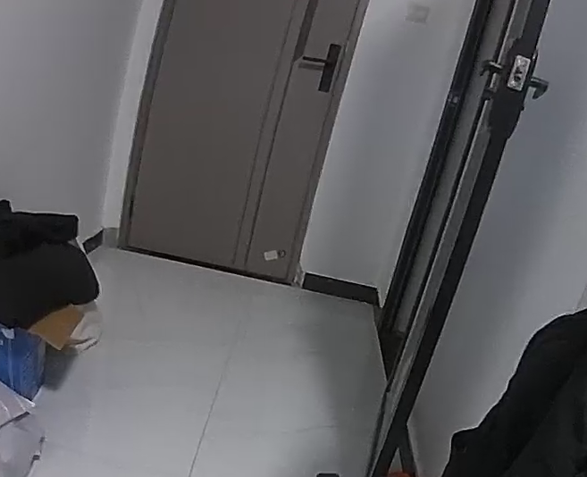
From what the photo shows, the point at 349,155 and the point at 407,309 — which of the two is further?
the point at 349,155

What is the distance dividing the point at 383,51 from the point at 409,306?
1100 mm

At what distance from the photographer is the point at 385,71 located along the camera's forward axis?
2.294 metres

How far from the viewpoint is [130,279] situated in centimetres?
222.5

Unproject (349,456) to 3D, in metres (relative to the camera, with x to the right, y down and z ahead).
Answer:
(0.145, 0.573, 1.369)

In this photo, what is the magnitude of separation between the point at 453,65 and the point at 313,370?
1.424 metres

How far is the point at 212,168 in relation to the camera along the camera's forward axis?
246.3 cm

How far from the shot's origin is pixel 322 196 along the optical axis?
2458 mm

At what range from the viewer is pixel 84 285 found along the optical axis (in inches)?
55.93

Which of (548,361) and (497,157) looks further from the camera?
(497,157)

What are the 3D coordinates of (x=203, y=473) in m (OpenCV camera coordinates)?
(-0.220, 0.538, 1.193)

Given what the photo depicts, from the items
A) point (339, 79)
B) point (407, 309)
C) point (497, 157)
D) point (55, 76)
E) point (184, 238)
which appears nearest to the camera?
point (497, 157)

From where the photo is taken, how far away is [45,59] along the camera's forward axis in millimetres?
1562

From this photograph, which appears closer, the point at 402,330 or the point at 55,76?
the point at 55,76

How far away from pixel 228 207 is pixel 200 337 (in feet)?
2.606

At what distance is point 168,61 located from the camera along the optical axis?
7.708 feet

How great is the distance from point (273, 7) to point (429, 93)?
76.5cm

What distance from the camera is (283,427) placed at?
56.94 inches

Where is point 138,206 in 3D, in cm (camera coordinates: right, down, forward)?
(-72.6, -16.8, 252.8)

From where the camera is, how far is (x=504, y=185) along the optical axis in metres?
1.111

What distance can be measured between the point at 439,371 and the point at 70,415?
0.938 metres

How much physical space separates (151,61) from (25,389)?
5.257 feet

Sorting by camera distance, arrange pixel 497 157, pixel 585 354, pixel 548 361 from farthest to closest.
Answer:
pixel 497 157
pixel 548 361
pixel 585 354
